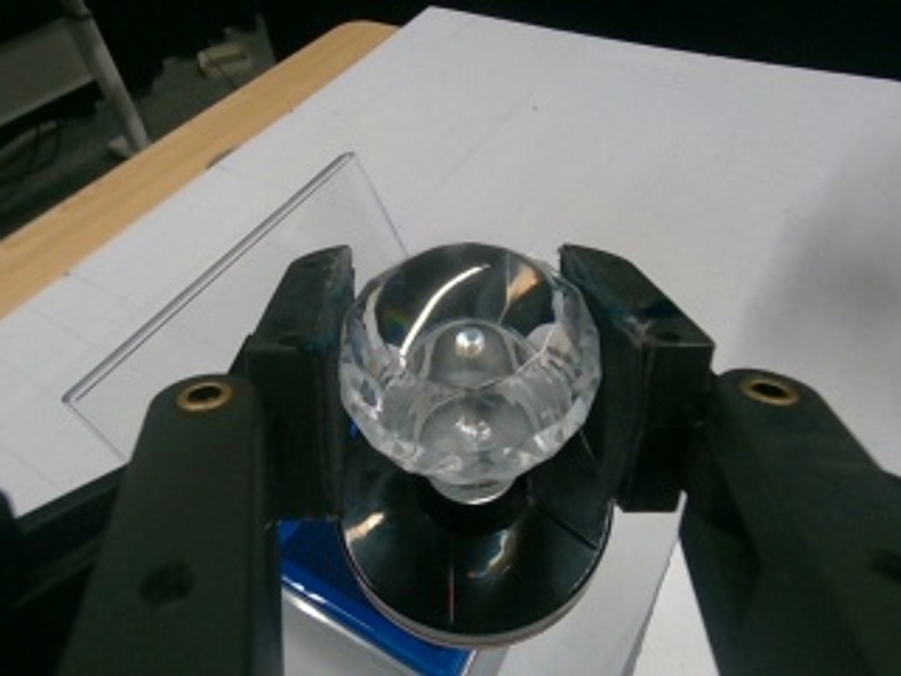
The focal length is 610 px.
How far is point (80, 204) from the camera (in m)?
0.426
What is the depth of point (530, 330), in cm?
8.8
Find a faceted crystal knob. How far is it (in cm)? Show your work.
Pixel: (468, 359)
Edges: (367, 288), (570, 436)
Apparent size = sqrt((570 - 367)**2 + (436 - 288)**2) = 251 px
Physical size ~ 3.6 cm
Distance from the camera = focal length * physical size / apparent size = 610 * 3.6 / 251 = 8.7 cm
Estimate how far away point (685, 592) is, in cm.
21.0
